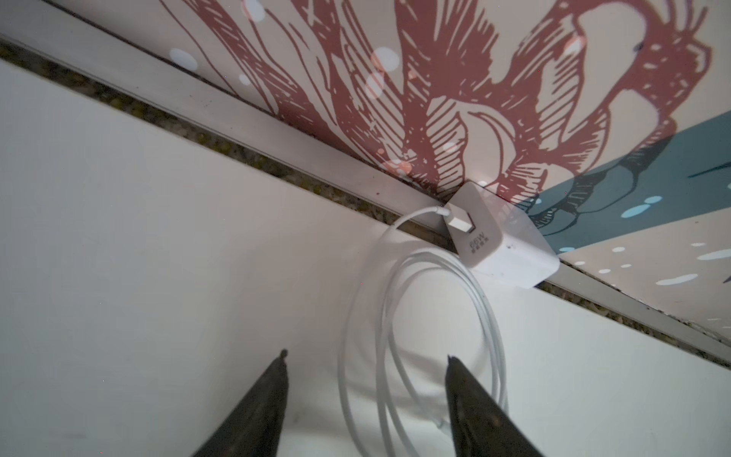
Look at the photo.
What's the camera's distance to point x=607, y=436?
Around 7.0 inches
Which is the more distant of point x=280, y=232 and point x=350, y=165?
Point x=350, y=165
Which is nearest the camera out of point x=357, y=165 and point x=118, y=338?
Point x=118, y=338
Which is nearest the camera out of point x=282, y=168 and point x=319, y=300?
Point x=319, y=300
